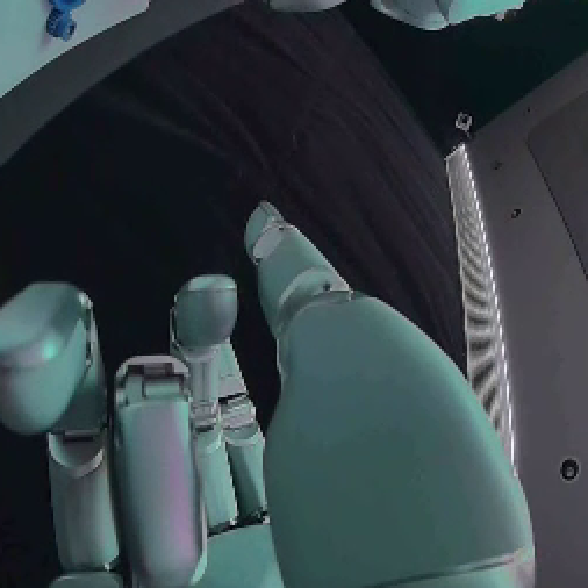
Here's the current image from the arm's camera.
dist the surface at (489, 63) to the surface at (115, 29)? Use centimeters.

Just about 316.1 centimeters.

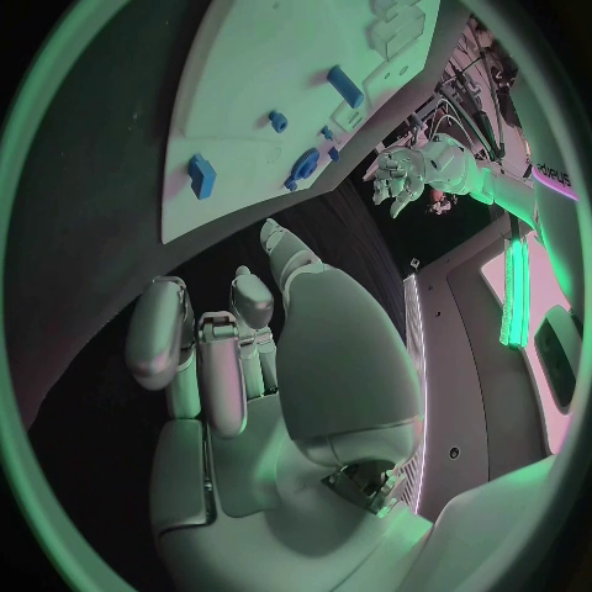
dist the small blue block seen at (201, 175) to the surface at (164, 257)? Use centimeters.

Just about 12.9 centimeters.

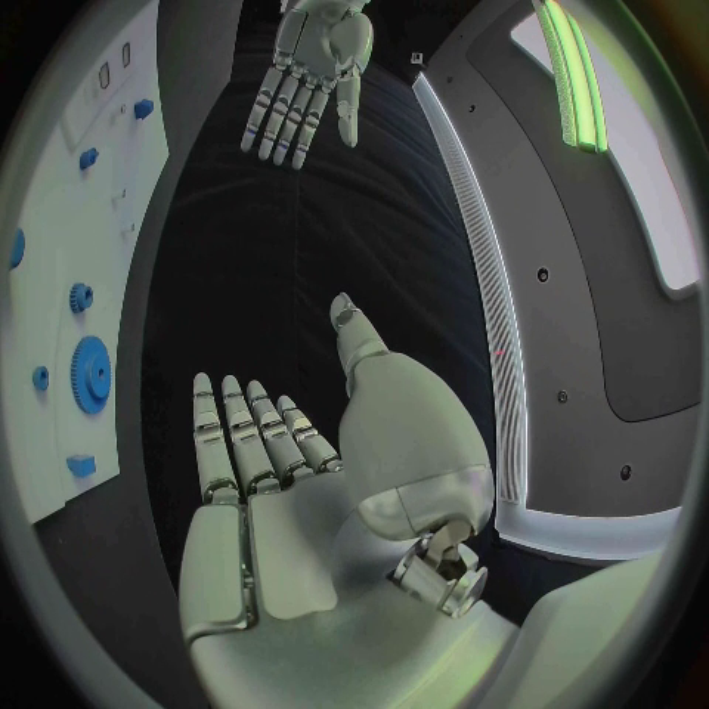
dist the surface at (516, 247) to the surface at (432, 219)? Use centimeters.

Just about 65.0 centimeters.

